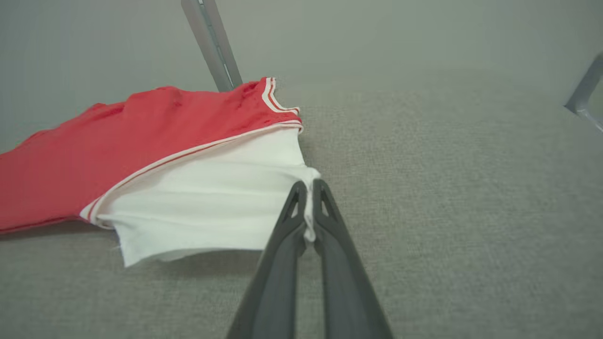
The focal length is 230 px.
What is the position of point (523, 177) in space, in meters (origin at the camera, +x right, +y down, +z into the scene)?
(0.164, 0.007, 0.166)

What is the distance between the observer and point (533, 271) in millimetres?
122

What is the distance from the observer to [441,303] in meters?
0.117

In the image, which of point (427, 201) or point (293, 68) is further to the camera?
point (293, 68)

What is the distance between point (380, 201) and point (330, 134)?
87 millimetres

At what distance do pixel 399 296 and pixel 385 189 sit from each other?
73 mm

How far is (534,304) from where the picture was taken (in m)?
0.111

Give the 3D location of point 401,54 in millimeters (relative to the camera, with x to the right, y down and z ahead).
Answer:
(232, -265, 532)

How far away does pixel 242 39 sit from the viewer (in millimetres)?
535

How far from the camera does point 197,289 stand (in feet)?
0.453

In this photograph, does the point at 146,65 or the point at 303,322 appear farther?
the point at 146,65

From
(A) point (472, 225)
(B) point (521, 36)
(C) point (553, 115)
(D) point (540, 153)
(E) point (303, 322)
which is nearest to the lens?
(E) point (303, 322)

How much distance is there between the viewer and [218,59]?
1.849 feet

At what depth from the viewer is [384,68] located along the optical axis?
1.835 feet

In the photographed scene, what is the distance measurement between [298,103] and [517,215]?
222 millimetres

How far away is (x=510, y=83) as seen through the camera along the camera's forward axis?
0.264 metres

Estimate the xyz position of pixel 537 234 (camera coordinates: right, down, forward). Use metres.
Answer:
(0.144, 0.040, 0.136)

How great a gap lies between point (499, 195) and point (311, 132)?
0.515ft

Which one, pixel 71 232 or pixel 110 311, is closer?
pixel 110 311

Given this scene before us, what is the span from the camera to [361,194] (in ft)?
0.558

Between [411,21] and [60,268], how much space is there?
64.9 centimetres

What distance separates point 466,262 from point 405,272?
3.5 cm

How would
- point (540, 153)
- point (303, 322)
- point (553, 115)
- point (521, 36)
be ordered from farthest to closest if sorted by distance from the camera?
point (521, 36) > point (553, 115) > point (540, 153) > point (303, 322)
